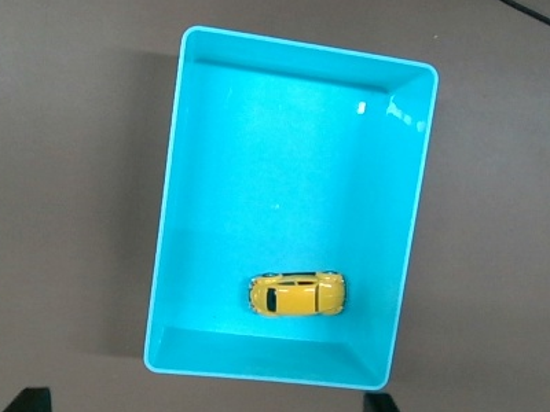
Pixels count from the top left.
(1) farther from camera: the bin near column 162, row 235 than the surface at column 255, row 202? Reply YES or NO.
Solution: NO
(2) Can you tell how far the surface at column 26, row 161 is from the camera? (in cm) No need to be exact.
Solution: 55 centimetres
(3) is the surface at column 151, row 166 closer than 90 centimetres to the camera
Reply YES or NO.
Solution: YES
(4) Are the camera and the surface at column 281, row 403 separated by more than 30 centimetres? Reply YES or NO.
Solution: YES
